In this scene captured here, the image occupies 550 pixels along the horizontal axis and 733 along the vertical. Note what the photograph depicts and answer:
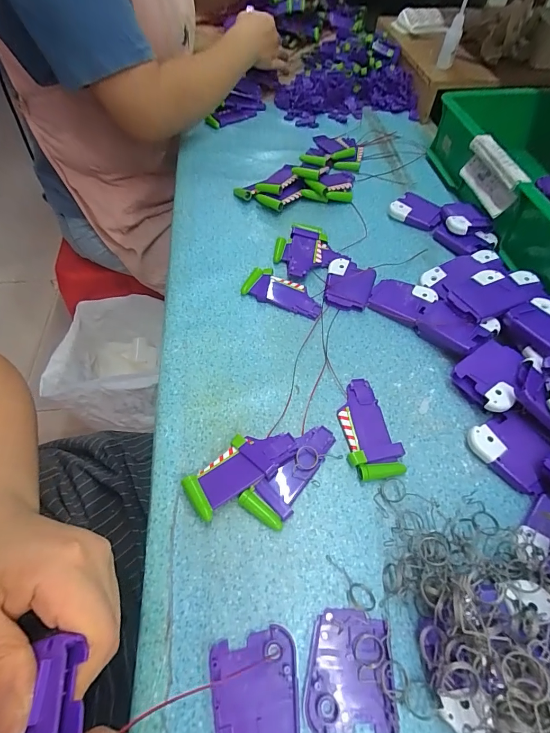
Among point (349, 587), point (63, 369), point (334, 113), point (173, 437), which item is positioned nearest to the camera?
point (349, 587)

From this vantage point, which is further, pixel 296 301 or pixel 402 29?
pixel 402 29

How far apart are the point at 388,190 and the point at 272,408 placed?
0.37 m

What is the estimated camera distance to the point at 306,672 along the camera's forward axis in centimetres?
22.3

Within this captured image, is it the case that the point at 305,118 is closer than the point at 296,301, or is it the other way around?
the point at 296,301

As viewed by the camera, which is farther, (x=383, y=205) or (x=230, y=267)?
(x=383, y=205)

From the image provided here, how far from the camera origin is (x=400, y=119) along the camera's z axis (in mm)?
613

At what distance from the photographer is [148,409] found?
731 mm

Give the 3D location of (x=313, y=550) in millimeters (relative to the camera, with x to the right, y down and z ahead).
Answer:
(28, 133, 261)

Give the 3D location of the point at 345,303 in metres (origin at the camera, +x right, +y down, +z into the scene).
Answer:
(0.075, -0.067, 0.386)

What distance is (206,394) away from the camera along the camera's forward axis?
0.33 meters

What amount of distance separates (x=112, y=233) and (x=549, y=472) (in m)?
0.75

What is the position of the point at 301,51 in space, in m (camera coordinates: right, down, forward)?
(0.056, -0.661, 0.761)

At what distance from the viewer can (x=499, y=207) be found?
1.330 ft

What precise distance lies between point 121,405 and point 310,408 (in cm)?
51.9

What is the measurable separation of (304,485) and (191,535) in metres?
0.09

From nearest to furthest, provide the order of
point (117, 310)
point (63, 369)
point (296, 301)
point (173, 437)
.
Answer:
point (173, 437) < point (296, 301) < point (63, 369) < point (117, 310)

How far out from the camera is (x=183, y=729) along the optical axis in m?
0.21

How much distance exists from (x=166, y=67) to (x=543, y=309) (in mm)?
561

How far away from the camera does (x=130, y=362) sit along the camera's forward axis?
0.89 meters

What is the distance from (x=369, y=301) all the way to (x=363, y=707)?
32.6cm

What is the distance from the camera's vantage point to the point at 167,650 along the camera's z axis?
22.9cm

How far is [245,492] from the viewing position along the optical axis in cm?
27.3
